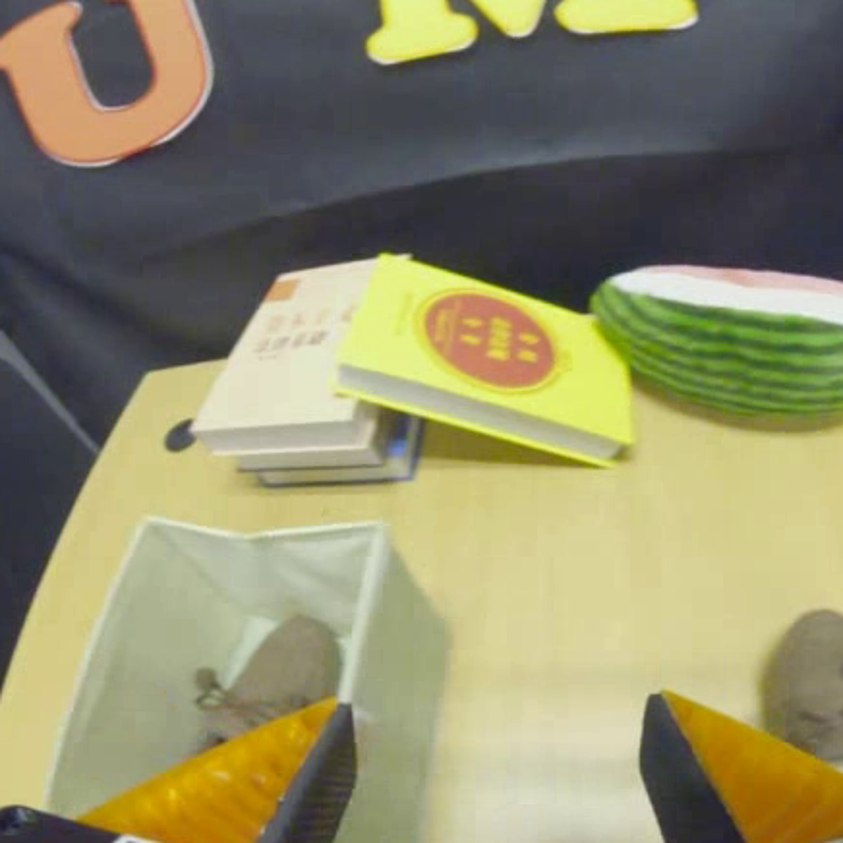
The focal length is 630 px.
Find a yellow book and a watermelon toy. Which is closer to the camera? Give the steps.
Yellow book: pixel (492, 356), depth ≈ 54.5 cm
Watermelon toy: pixel (751, 339), depth ≈ 47.8 cm
Compare the depths: 47.8 < 54.5
Answer: watermelon toy
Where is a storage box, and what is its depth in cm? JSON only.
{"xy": [167, 623], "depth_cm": 39.3}
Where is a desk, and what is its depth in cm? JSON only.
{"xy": [592, 565], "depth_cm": 49.8}
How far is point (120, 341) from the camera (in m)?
0.831
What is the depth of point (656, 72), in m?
0.523
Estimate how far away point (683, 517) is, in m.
0.517
